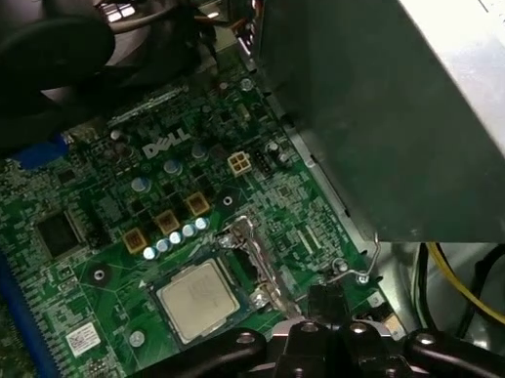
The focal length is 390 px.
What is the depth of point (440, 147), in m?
0.12
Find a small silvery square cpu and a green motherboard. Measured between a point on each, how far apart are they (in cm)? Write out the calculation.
Small silvery square cpu: pixel (197, 301), depth ~ 19.8 cm
Green motherboard: pixel (109, 188), depth ~ 21.0 cm
Offset in the image plane ~ 7.7 cm
Depth offset = 21.0 - 19.8 = 1.2 cm
Total distance = sqrt(offset in the image plane**2 + depth offset**2) = sqrt(7.7**2 + 1.2**2) = 7.8 cm
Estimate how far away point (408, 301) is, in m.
0.23
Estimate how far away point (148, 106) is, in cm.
22.3
